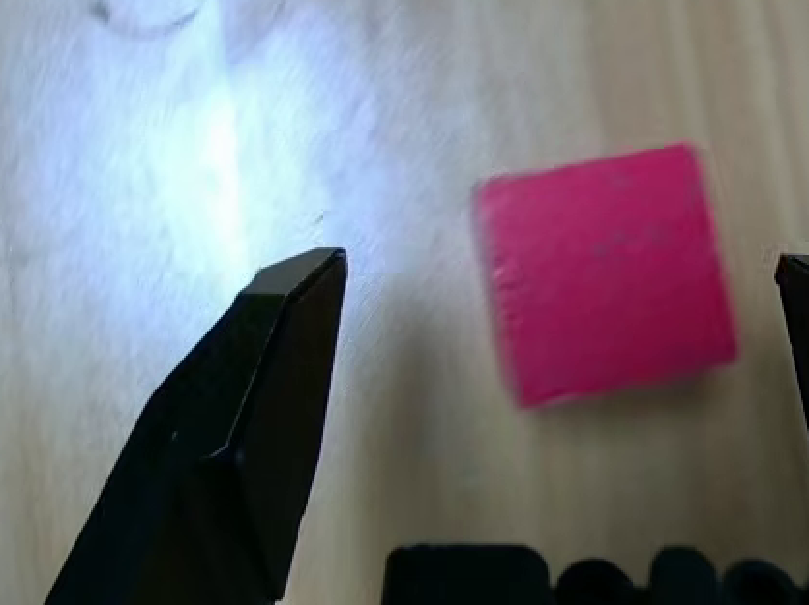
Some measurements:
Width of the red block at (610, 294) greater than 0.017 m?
yes
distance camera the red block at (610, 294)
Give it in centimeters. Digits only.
12.2
